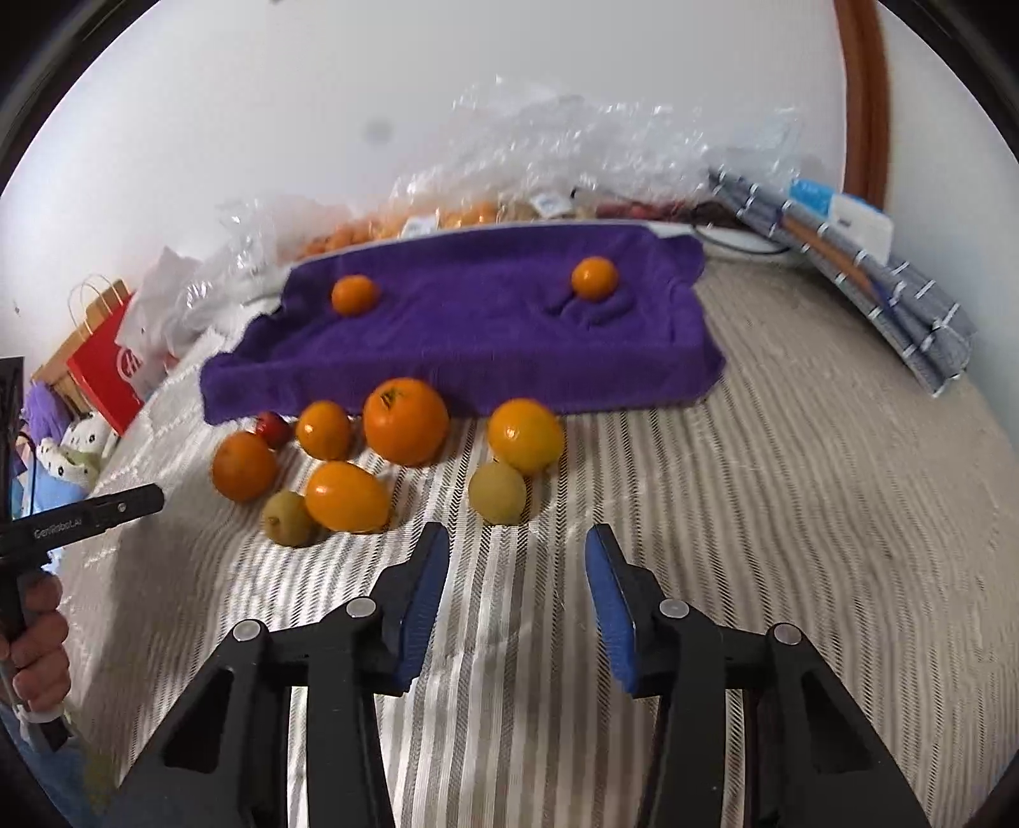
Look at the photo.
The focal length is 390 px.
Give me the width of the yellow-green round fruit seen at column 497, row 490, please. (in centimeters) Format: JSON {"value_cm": 2.4}
